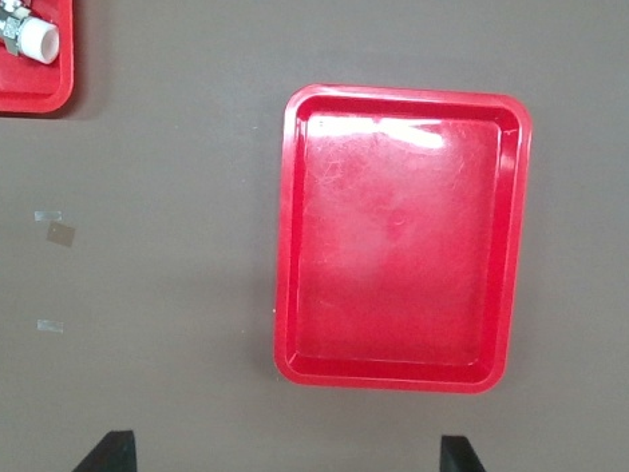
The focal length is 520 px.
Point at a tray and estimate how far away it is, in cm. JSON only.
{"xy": [402, 195], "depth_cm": 58.5}
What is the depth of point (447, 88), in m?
0.567
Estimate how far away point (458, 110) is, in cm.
55.2
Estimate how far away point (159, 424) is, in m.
0.630
